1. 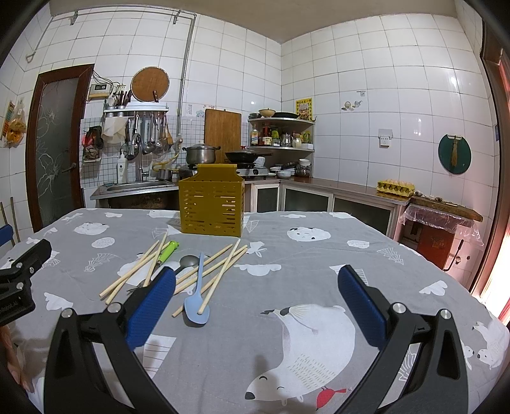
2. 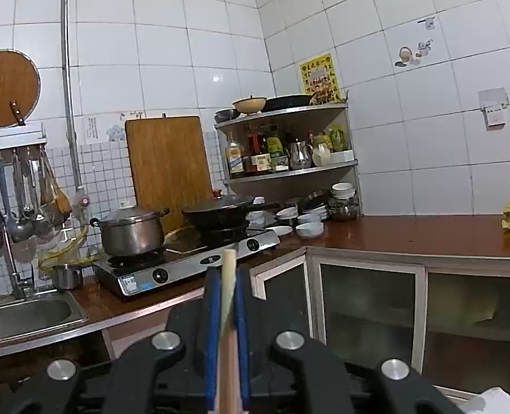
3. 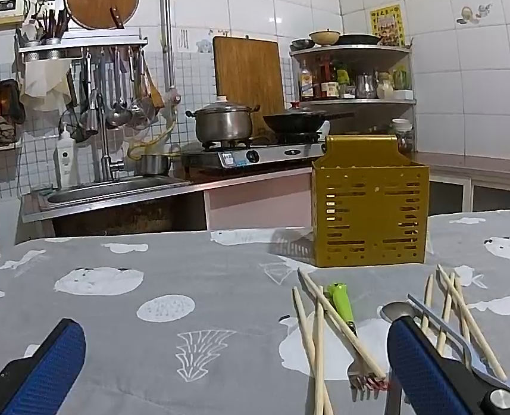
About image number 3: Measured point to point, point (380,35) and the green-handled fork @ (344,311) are 91.7 in apart.
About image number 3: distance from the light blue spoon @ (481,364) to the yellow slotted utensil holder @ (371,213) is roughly 10.0 in
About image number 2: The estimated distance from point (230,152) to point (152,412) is 73.8 in.
